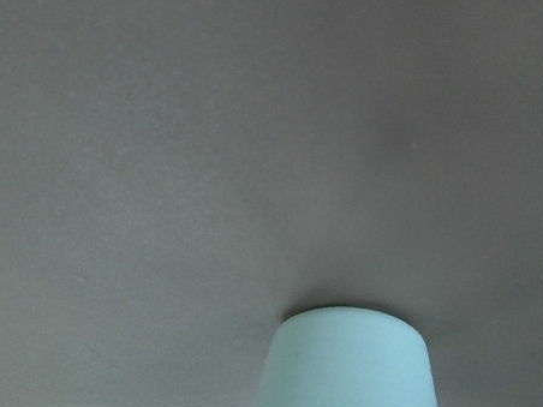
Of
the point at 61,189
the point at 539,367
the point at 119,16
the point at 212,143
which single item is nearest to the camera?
the point at 119,16

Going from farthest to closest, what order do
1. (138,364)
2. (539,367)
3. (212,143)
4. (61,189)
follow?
(138,364)
(539,367)
(61,189)
(212,143)

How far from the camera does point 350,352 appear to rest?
0.178m

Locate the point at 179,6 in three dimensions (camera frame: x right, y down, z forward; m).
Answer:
(-0.019, -0.040, 0.118)

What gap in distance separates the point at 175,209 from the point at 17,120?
48mm

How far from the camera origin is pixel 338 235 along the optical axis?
0.170 m

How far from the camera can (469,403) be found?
0.857ft

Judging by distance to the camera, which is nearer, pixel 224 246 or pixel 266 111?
pixel 266 111

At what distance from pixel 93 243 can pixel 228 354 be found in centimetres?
8.8

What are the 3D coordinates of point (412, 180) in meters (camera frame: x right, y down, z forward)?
(0.038, -0.006, 0.148)

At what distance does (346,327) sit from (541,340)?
0.263 feet

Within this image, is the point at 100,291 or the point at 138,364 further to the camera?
the point at 138,364

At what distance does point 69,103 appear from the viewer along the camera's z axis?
0.143 metres

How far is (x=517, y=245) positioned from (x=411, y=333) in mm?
55

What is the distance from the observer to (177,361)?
25.9 cm

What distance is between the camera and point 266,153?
0.147m

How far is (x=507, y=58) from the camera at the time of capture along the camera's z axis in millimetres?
116

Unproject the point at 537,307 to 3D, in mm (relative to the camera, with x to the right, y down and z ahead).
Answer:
(93, 36, 188)

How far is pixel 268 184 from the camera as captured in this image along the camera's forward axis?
0.156 m

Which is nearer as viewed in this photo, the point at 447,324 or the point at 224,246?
the point at 224,246

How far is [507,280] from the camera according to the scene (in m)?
0.178

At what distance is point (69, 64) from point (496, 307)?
15.5 centimetres

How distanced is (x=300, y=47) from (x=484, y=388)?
194mm
